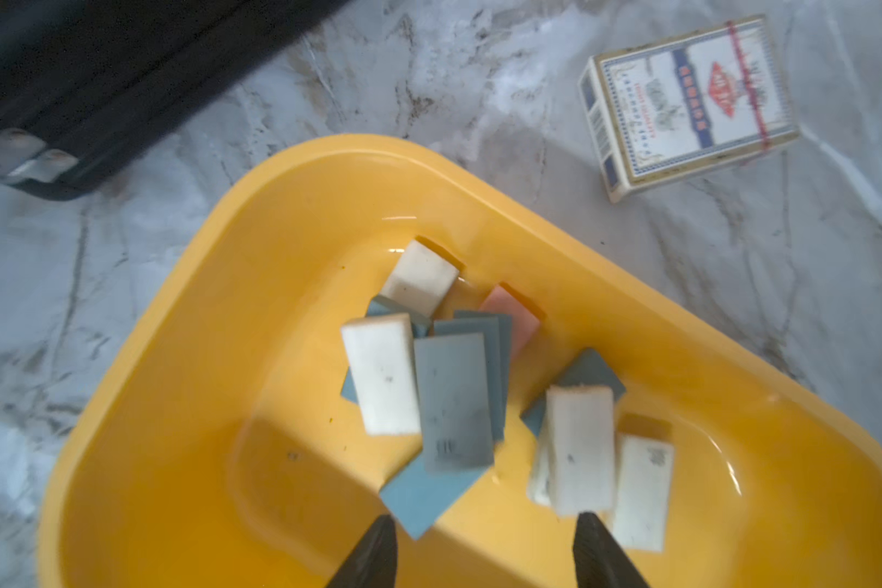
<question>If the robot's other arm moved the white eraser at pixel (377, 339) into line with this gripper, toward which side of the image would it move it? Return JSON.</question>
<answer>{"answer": "right"}</answer>
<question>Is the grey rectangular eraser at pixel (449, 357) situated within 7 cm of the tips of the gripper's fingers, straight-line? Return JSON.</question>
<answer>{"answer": true}</answer>
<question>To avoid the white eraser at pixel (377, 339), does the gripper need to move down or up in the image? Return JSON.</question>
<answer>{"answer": "down"}</answer>
